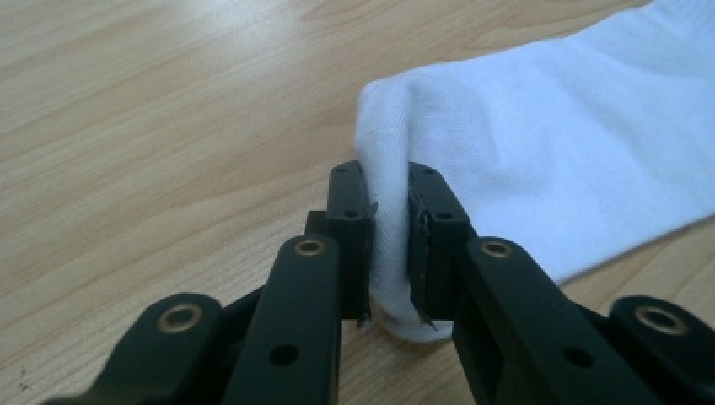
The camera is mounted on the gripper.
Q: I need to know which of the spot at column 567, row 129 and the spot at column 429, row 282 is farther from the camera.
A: The spot at column 567, row 129.
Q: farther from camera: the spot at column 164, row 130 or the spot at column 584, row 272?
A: The spot at column 164, row 130.
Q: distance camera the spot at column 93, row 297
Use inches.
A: 4.4 in.
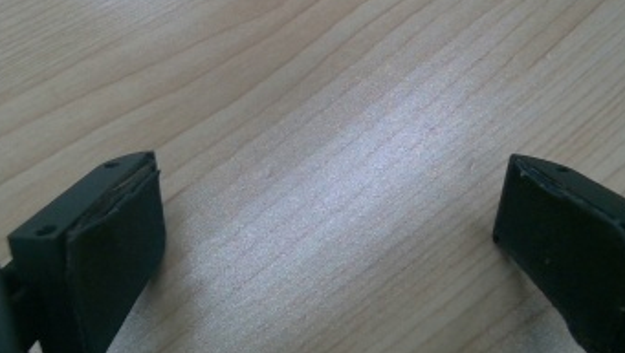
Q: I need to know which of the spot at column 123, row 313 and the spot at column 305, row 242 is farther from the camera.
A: The spot at column 305, row 242.
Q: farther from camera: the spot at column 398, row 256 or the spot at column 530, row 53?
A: The spot at column 530, row 53.
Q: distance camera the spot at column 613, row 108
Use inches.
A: 4.8 in.
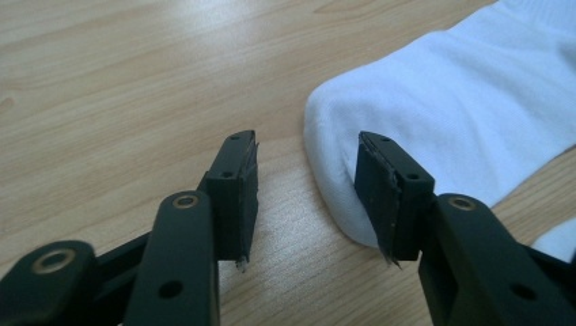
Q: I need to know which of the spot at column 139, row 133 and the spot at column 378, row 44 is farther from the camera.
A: The spot at column 378, row 44.
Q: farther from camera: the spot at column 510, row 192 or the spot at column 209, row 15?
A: The spot at column 209, row 15.
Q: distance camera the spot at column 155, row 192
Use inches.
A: 4.5 in.
